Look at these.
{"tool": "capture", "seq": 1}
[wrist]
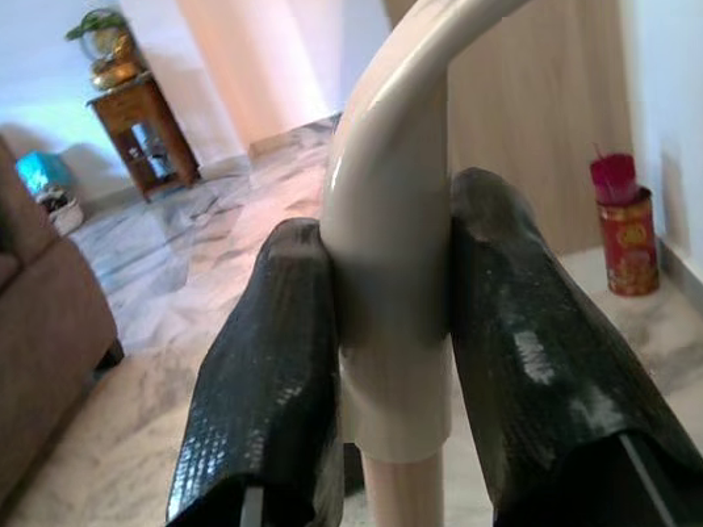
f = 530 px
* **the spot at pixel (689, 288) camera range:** 1082 mm.
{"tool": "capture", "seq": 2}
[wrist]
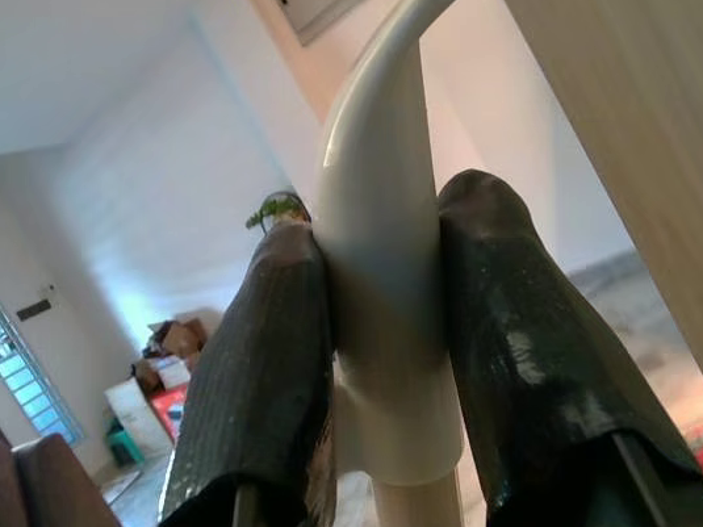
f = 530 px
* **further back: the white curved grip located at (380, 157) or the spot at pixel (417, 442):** The spot at pixel (417, 442).
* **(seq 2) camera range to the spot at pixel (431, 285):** 84 mm.
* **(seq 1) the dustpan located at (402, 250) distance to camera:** 79 mm.
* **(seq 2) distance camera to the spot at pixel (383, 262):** 81 mm.
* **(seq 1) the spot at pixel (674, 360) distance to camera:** 1008 mm.
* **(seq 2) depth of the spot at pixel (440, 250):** 84 mm.
